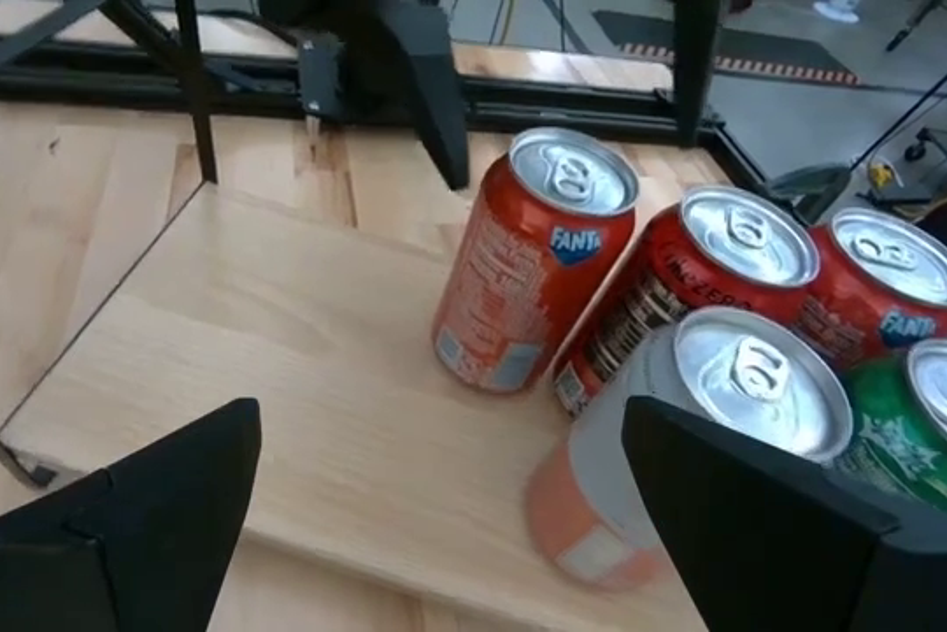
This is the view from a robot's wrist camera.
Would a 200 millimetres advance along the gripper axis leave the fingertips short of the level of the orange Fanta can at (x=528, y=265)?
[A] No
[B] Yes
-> A
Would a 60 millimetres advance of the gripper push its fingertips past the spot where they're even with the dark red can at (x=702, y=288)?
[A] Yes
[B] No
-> B
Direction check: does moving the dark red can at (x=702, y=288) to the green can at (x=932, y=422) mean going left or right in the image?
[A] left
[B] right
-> B
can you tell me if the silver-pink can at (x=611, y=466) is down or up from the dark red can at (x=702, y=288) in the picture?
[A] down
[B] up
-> A
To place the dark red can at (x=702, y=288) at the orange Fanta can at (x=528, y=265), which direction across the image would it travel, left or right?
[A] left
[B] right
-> A
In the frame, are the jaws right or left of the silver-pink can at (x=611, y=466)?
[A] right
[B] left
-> B
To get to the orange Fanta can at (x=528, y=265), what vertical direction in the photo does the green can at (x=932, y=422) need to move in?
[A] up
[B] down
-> A
